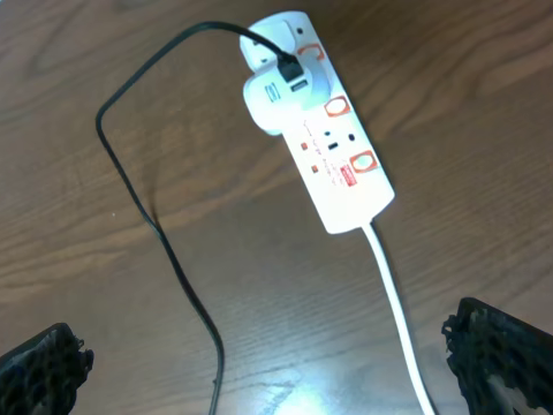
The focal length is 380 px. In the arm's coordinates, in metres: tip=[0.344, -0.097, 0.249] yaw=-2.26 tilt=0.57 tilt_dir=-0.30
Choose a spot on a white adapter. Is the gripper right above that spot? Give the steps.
White adapter: pixel (302, 108)
Going straight down, the gripper lands at: (318, 269)
Error right in the picture ~ -0.008 m
Error up in the picture ~ 0.132 m
Picture right, in the arm's axes = (cos(yaw), sin(yaw)) = (cos(-2.26), sin(-2.26)) = (-0.636, -0.772)
Picture up, in the arm's axes = (-sin(yaw), cos(yaw)) = (0.772, -0.636)
Move = error right * picture right + error up * picture up = -0.008 * (-0.636, -0.772) + 0.132 * (0.772, -0.636) = (0.107, -0.078) m
Target = tip + move = (0.344, -0.097) + (0.107, -0.078) = (0.451, -0.175) m
Distance to move = sqrt(0.107**2 + (-0.078)**2) = 0.132 m
Lined up (within 0.02 m)? 0.132 >= 0.02, so no
